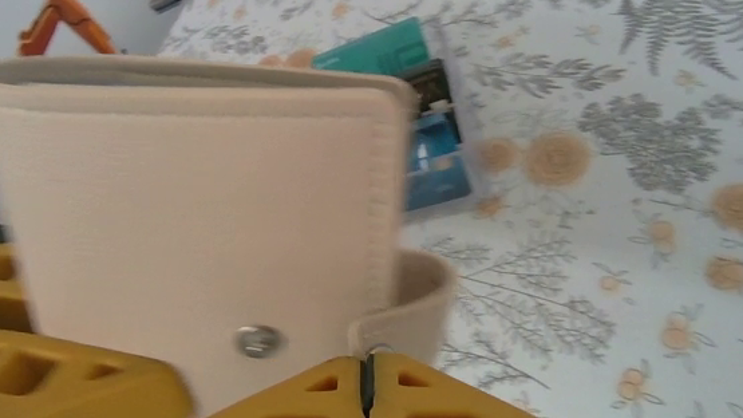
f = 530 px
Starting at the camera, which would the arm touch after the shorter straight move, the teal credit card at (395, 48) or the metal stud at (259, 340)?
The metal stud.
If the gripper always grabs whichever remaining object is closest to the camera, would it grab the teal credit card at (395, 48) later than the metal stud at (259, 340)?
Yes.
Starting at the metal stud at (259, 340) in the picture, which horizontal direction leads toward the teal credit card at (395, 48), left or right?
Right.
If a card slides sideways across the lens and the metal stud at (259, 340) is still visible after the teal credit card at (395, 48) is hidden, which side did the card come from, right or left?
Right.
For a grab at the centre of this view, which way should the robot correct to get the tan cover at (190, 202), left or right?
Left.
